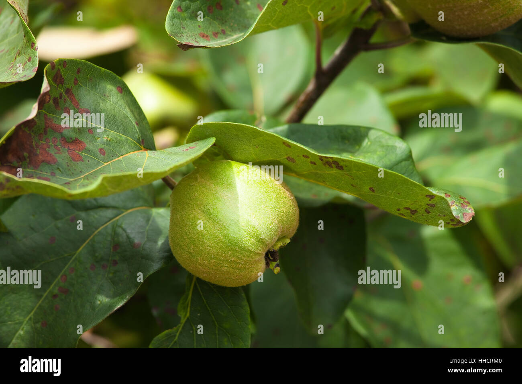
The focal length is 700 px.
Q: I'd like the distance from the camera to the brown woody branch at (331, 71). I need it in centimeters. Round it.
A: Roughly 29 centimeters from the viewpoint.
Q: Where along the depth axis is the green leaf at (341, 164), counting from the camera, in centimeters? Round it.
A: Around 22 centimeters.
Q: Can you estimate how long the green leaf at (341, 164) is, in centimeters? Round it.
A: Estimated 9 centimeters.
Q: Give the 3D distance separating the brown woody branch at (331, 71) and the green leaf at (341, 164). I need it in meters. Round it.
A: It's about 0.09 meters.
